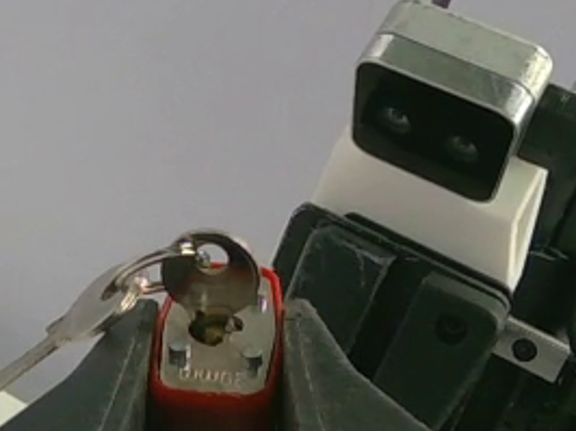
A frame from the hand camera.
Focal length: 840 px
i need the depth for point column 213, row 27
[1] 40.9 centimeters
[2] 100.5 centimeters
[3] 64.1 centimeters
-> 3
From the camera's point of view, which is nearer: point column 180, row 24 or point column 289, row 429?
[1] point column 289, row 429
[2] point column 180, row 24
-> 1
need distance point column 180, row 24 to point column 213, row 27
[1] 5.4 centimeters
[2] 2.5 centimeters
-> 2
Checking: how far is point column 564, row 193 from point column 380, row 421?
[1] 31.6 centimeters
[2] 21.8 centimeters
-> 2
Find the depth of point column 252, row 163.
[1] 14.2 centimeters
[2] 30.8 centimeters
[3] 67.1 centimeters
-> 3
